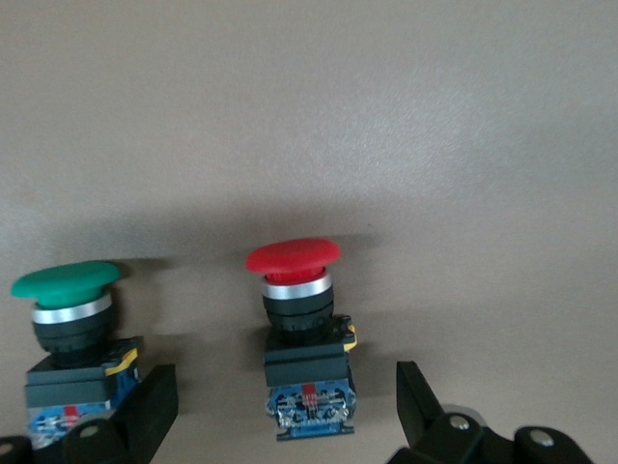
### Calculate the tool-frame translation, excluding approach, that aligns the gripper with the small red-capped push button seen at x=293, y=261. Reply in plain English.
0 centimetres right and 5 centimetres up, roughly.

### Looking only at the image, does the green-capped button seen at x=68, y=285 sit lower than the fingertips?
No.

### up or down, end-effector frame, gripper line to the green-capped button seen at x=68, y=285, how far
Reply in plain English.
Move 4 centimetres up.

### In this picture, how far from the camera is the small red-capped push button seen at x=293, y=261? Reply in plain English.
I'd say 15 centimetres.

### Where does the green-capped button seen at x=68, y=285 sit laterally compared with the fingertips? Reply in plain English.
About 9 centimetres left, I think.

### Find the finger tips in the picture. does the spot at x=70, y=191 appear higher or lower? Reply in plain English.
In the picture, the spot at x=70, y=191 appears higher than the finger tips.

